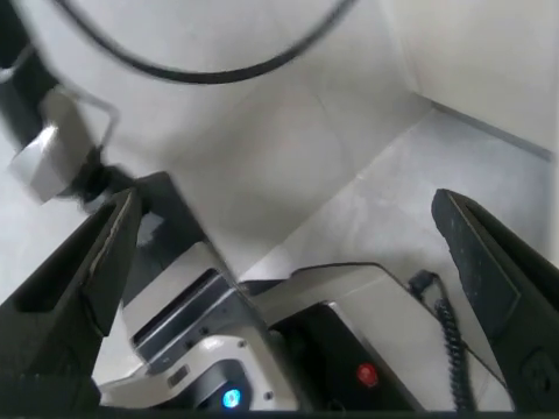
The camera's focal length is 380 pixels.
<question>Estimate depth: point (212, 126).
Options: 160.2 cm | 75.2 cm | 341.3 cm | 35.3 cm</question>
<answer>75.2 cm</answer>
<question>Which one is more in the foreground, point (512, 165) or point (51, 18)?
Options: point (51, 18) | point (512, 165)</question>
<answer>point (51, 18)</answer>
<question>Can you tell how far point (325, 48) is from the camera?
Options: 163.3 cm | 111.3 cm | 51.7 cm | 75.9 cm</question>
<answer>75.9 cm</answer>
<question>What depth would a depth sensor at the camera report for point (30, 242)?
Options: 131.5 cm | 70.2 cm | 461.2 cm | 246.3 cm</question>
<answer>70.2 cm</answer>
<question>What depth does the camera see point (189, 63) at?
Options: 32.7 cm | 66.5 cm</question>
<answer>66.5 cm</answer>
<question>the camera and point (461, 55) more than 100 cm apart?
Options: No | Yes</question>
<answer>No</answer>
